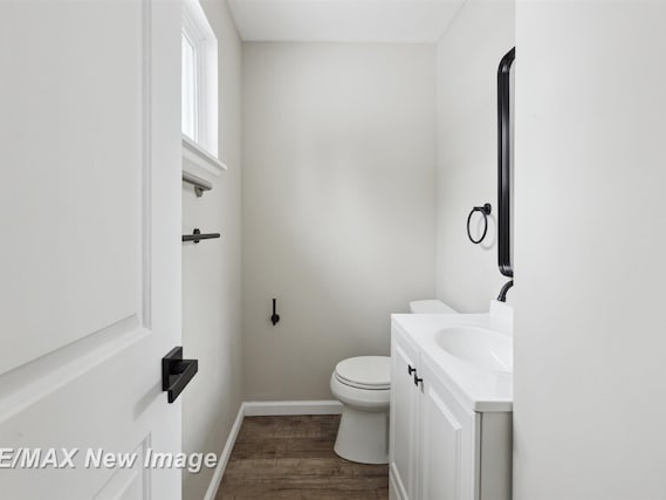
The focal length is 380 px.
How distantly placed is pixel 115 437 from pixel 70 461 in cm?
9

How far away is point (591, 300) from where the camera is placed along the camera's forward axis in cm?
66

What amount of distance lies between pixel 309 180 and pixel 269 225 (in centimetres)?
40

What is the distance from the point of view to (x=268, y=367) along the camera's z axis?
2614 mm

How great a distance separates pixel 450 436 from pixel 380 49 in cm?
240

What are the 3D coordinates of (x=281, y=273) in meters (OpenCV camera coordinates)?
(-0.35, 0.16, 2.59)

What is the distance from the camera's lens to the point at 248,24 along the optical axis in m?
2.31

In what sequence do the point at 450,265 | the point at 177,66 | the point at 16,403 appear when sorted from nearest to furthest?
the point at 16,403, the point at 177,66, the point at 450,265

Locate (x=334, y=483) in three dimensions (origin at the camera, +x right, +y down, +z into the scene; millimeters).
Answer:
(4, 1147, 1892)

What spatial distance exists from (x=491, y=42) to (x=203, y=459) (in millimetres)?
2271

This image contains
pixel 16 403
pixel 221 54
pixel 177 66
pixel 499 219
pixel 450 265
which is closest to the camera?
pixel 16 403

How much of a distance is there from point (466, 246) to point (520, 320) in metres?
1.29

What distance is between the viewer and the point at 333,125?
2574 mm

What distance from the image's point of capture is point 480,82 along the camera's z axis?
75.9 inches

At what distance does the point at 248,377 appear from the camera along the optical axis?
103 inches

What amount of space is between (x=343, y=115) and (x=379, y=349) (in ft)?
5.27

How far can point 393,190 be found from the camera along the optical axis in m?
2.61

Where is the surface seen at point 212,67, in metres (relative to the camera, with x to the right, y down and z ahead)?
(-0.59, -0.89, 1.85)

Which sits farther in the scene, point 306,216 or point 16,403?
point 306,216

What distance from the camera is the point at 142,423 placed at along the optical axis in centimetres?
59

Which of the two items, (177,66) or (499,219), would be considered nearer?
(177,66)

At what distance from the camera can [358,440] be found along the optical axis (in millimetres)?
2066

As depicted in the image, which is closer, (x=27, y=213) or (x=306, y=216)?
(x=27, y=213)
